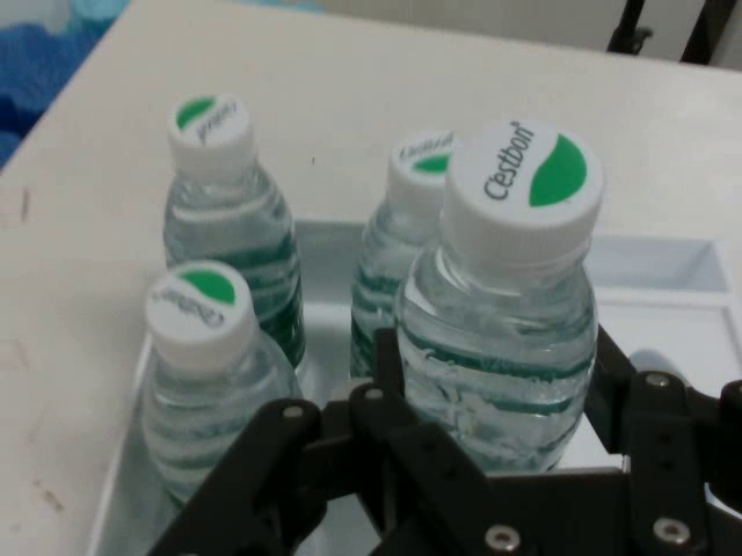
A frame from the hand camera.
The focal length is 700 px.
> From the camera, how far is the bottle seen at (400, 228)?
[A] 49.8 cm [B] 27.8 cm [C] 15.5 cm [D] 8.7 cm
B
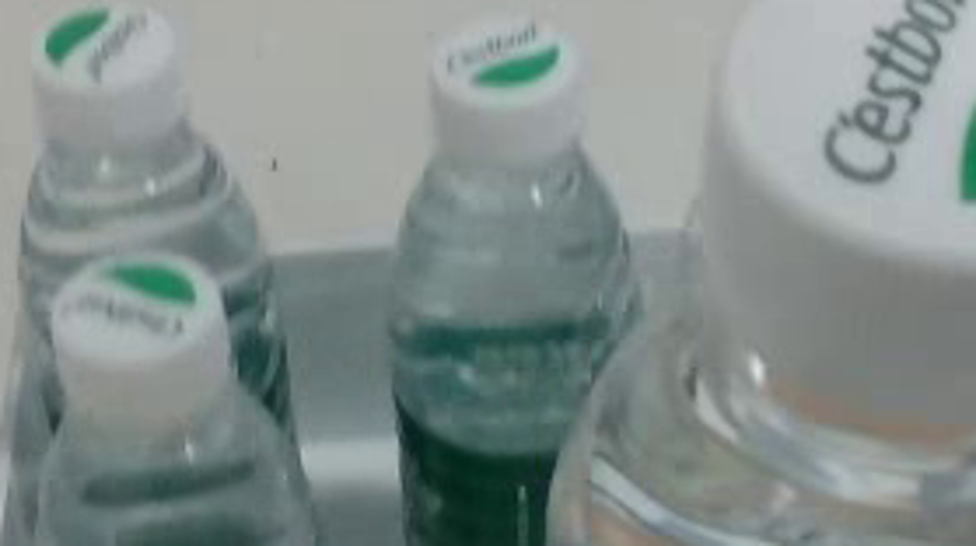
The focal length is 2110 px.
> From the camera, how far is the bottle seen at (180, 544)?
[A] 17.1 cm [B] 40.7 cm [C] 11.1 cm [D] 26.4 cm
B
